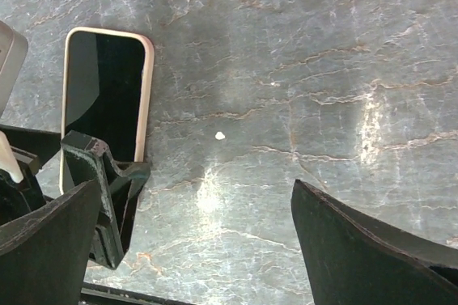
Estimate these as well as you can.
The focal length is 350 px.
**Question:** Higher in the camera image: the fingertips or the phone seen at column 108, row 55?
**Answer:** the phone seen at column 108, row 55

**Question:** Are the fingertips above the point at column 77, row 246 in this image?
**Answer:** yes

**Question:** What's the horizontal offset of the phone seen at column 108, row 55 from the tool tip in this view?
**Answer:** left by 6.8 centimeters

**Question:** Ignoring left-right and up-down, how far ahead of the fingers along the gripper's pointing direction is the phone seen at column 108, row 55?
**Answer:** ~15.2 centimeters

